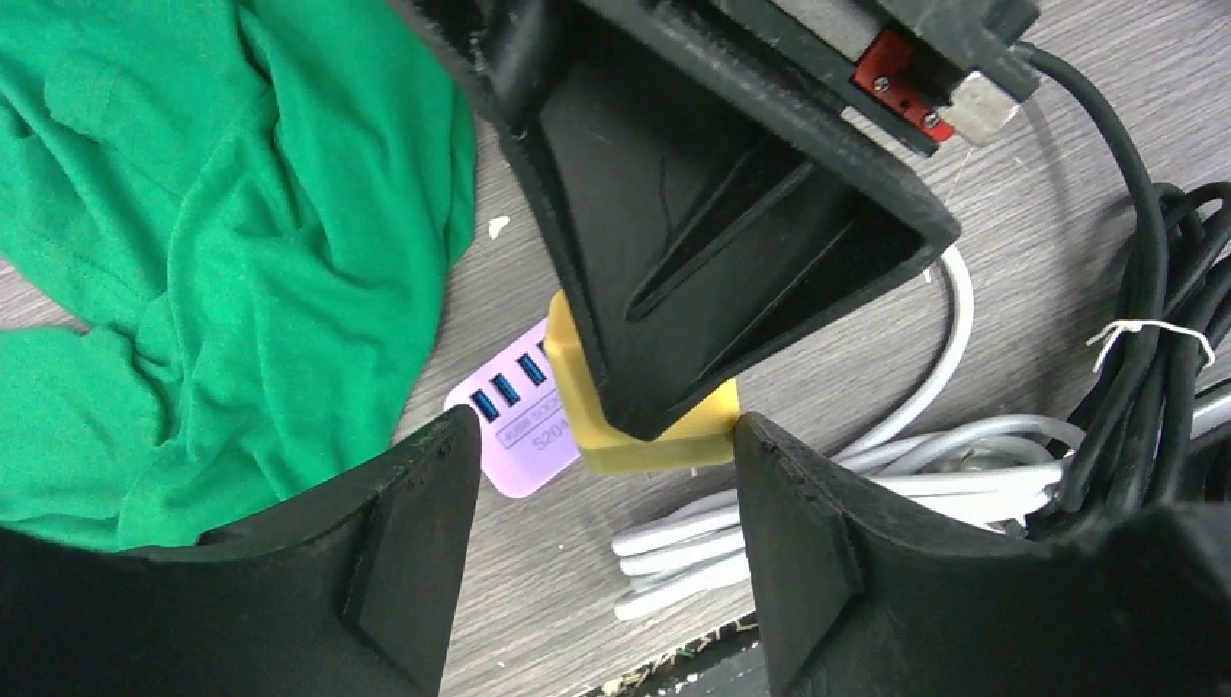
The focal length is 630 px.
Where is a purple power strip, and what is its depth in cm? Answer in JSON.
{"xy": [510, 392], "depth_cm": 23.2}
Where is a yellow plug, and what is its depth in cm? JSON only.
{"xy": [694, 443], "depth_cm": 14.9}
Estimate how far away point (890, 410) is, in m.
0.263
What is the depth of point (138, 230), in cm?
25.5
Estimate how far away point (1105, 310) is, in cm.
26.7
